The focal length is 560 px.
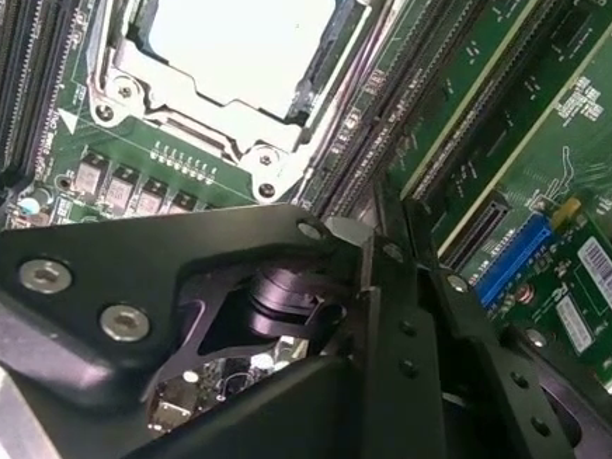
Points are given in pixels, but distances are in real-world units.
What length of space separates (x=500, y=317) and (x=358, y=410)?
0.402 ft

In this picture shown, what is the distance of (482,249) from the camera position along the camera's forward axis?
0.19 metres

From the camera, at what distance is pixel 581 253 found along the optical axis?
15.6 cm

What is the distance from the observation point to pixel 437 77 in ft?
0.54

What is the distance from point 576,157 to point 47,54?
6.54 inches

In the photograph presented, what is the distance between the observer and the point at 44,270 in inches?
3.03

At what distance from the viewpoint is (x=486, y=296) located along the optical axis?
0.19m

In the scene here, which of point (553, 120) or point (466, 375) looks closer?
point (466, 375)

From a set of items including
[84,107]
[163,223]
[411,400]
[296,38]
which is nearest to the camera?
[411,400]

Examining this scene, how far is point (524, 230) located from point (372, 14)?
88 mm

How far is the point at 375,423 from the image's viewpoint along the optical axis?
0.07m

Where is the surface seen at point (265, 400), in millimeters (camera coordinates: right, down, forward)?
(-5, 24, 77)

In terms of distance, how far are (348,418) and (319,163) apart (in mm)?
117

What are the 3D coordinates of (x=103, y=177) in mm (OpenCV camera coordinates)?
(-67, -17, 190)

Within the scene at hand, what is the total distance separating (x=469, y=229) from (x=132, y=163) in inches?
4.50

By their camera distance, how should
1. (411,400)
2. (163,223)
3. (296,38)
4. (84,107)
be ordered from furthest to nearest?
(84,107)
(296,38)
(163,223)
(411,400)

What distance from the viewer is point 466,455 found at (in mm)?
82

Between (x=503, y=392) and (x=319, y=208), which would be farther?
(x=319, y=208)

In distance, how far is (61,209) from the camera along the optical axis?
20.2 centimetres

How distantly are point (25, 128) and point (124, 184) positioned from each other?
34 millimetres

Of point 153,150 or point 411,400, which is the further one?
point 153,150

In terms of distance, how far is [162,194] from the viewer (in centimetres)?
19.0

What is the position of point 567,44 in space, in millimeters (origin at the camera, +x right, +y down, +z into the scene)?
(67, -47, 138)
